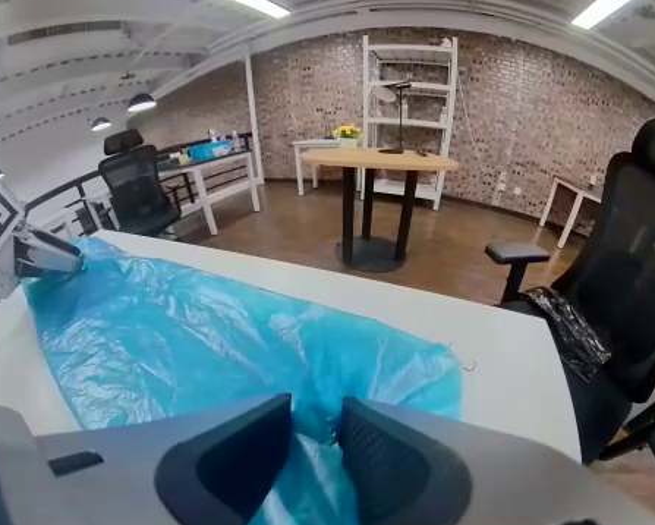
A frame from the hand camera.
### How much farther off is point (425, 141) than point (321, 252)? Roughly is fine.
3 feet

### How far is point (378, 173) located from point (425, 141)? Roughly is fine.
3 feet

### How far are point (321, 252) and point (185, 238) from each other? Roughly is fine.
5 feet

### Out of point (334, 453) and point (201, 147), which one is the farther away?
point (201, 147)

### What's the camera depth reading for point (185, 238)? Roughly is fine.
7 feet

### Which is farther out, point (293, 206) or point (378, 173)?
point (378, 173)

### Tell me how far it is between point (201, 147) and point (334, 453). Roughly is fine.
9 feet

